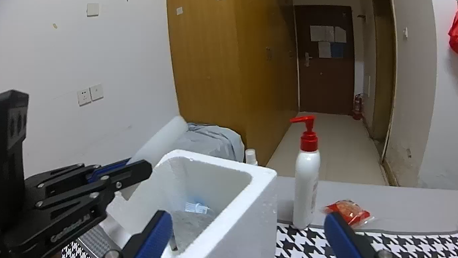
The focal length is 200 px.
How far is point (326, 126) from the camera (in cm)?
301.8
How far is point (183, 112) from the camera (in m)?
1.633
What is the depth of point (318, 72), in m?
3.334
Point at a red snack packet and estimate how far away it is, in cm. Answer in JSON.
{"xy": [347, 211], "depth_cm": 34.3}
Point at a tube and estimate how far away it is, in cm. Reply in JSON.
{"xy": [162, 141], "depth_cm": 19.0}
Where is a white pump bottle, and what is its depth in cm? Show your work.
Location: (306, 183)
Endpoints: (294, 172), (319, 172)
Size in pixels = 319 − 294 = 25 px
True size ≈ 3.9 cm
Depth = focal length × true size ÷ size in pixels = 200 × 3.9 ÷ 25 = 31.2 cm
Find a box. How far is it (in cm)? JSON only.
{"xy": [234, 249], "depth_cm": 17.1}
